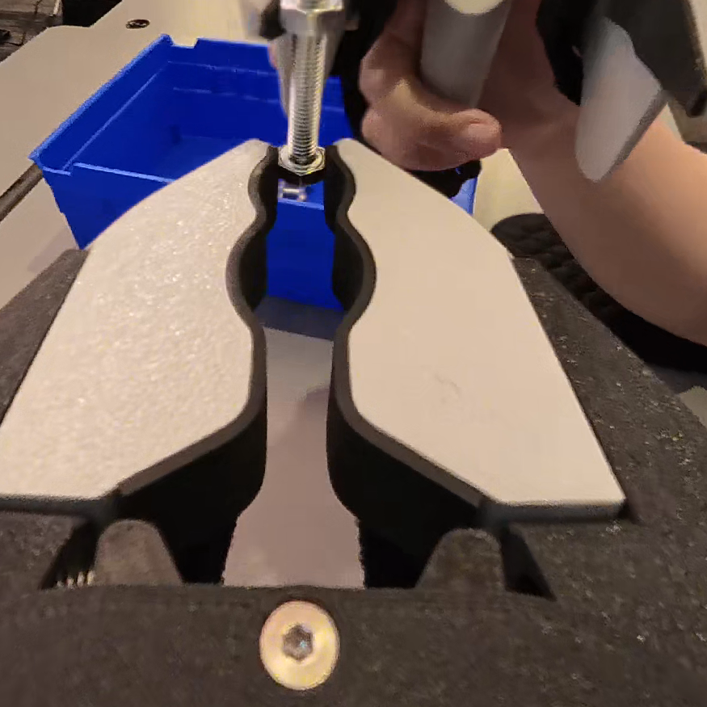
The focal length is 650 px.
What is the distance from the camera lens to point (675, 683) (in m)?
0.06

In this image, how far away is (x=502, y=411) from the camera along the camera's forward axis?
0.256 ft

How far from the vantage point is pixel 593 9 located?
5.97 inches

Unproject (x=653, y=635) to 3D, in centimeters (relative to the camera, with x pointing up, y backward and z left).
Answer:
(-2.1, -6.4, -2.4)

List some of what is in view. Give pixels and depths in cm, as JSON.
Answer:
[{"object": "blue bin", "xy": [157, 127], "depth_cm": 54.6}, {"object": "long silver bolt", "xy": [302, 77], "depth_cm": 10.5}]

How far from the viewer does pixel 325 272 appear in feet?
1.41

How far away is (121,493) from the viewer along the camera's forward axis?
6.8 centimetres

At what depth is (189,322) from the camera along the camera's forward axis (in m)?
0.08

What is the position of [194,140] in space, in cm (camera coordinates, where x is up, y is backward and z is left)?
(21.2, -59.3, 15.7)

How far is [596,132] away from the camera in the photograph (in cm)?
15.6

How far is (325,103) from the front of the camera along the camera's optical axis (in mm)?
538
